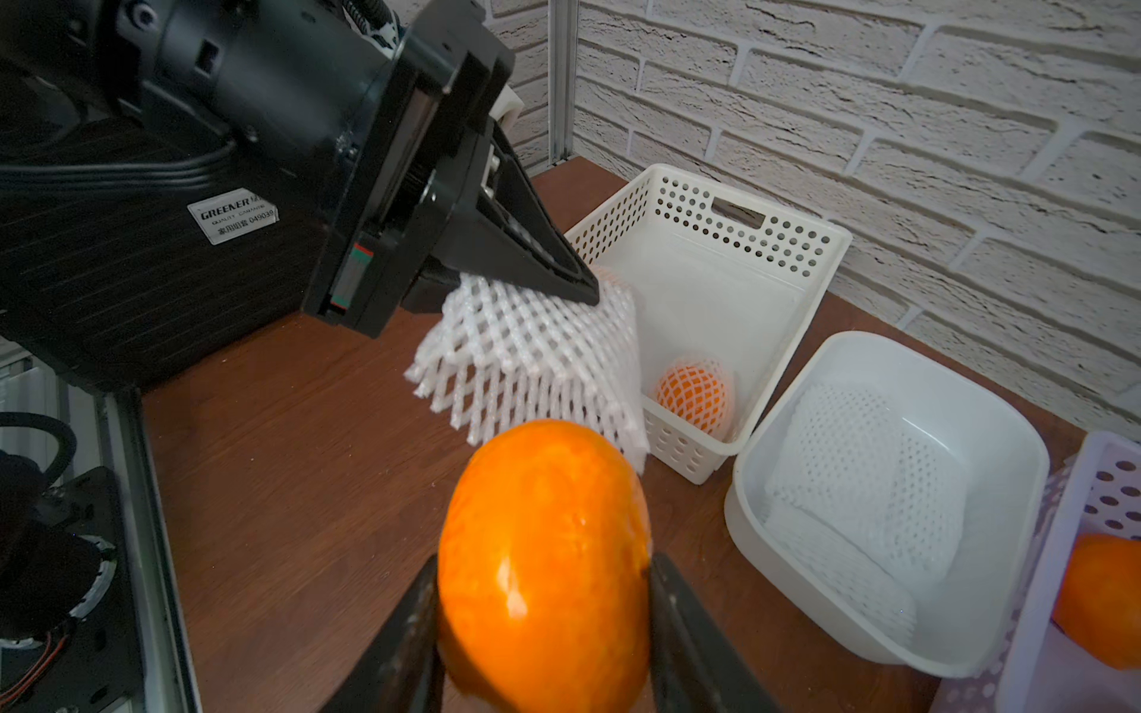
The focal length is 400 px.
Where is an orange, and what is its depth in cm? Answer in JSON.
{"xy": [544, 540], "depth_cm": 7.9}
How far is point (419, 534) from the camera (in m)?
0.34
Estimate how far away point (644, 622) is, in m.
0.08
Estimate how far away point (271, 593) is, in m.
0.31
